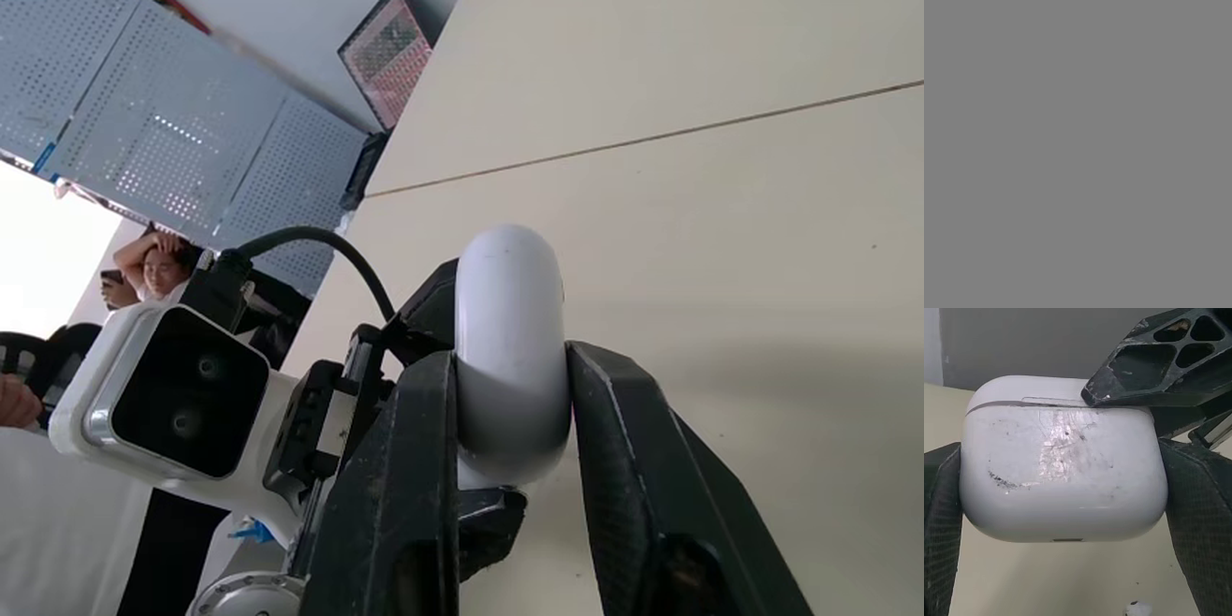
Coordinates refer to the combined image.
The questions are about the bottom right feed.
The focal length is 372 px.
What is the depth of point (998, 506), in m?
0.080
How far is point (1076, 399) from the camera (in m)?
0.095
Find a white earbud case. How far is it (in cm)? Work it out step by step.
Position in the image: (1061, 465)
Opposite edges: (961, 459), (1162, 459)
Span in the image = 1162 - 961 = 201 px
Real span: about 4.8 cm
Distance from the camera = focal length * real span / span in the image = 372 * 4.8 / 201 = 8.9 cm
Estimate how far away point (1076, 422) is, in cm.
9.0
